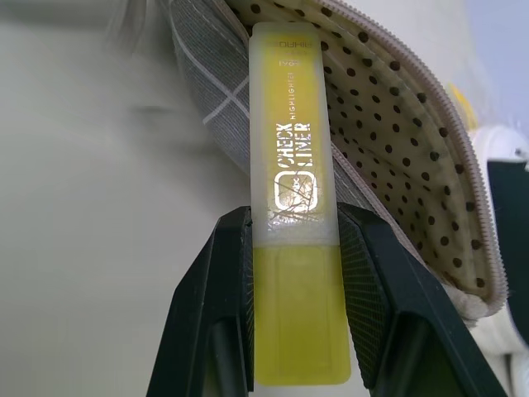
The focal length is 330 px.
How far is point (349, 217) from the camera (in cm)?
8.6
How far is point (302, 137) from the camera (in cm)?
9.9
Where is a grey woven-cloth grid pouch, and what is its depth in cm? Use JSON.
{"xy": [407, 163], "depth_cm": 11.8}
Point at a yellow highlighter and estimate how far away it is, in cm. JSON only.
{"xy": [302, 341], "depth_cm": 8.3}
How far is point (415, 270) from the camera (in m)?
0.063
